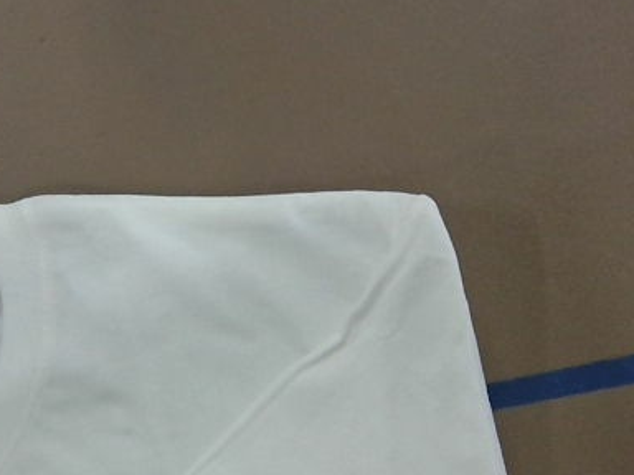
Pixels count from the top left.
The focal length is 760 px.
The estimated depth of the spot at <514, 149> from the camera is 0.27 metres.
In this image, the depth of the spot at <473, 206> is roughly 0.28 metres.
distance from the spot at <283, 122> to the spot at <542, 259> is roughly 0.11 metres
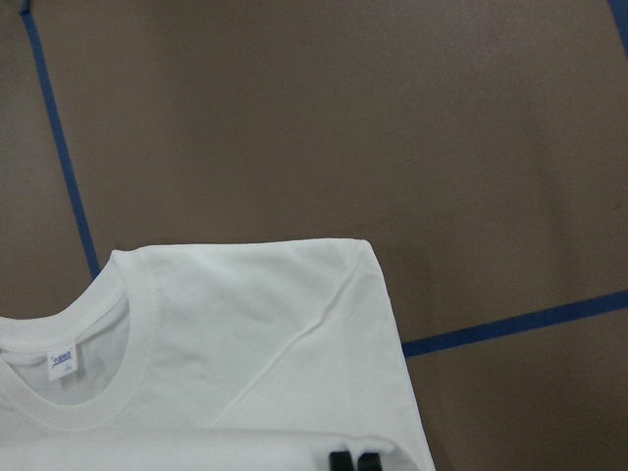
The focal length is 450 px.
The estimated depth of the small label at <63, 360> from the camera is 0.37 metres.
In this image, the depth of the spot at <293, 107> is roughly 0.32 metres.
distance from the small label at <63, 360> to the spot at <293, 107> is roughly 0.28 metres
